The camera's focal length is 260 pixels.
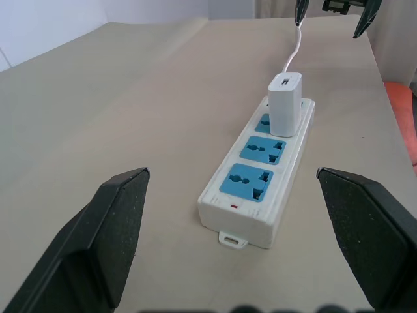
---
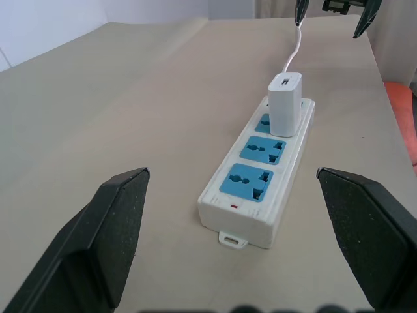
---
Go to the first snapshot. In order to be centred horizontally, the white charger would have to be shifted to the left.
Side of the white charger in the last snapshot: right.
